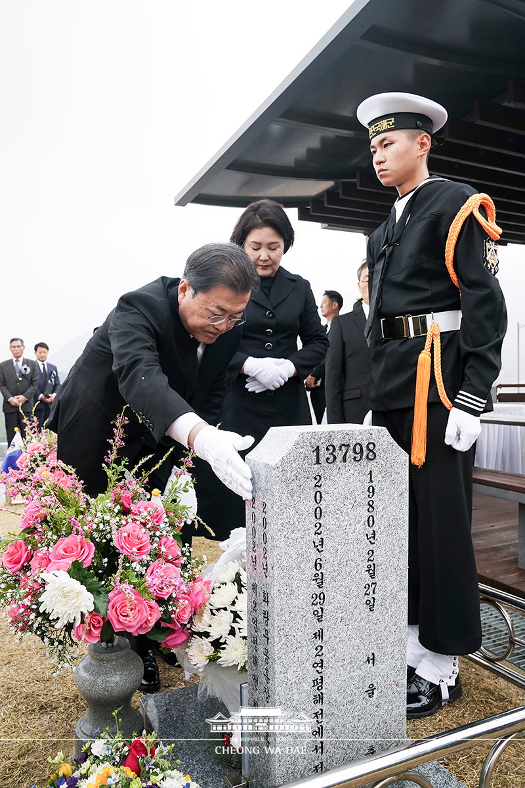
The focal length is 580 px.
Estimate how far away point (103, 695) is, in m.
1.614
